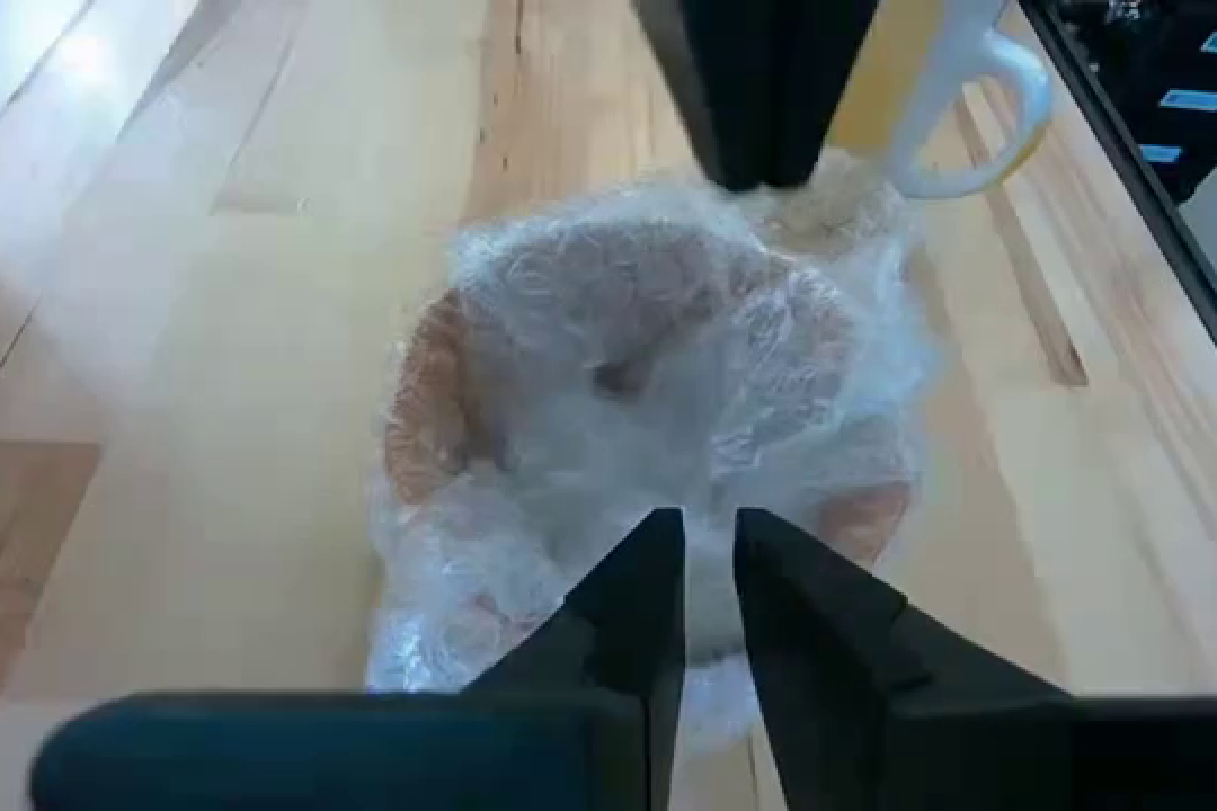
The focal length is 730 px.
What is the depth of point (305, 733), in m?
0.04
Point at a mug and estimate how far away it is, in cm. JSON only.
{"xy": [936, 46], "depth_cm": 21.7}
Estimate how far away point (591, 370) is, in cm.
12.9
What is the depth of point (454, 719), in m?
0.03
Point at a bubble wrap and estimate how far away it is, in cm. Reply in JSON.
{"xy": [665, 352], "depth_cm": 12.9}
